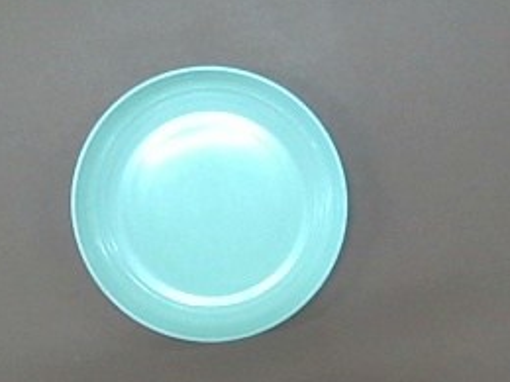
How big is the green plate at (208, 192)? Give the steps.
Real span: about 19.7 cm
Edges: (71, 203), (346, 203)
Apparent span = 346 - 71 = 275 px
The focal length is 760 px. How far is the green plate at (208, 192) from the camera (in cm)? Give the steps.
Depth = focal length * real span / apparent span = 760 * 19.7 / 275 = 54.4 cm
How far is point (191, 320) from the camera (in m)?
0.559
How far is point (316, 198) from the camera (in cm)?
55.3
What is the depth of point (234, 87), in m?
0.544
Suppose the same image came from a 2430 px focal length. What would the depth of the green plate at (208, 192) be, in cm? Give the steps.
Depth = focal length * real span / apparent span = 2430 * 19.7 / 275 = 174.1 cm
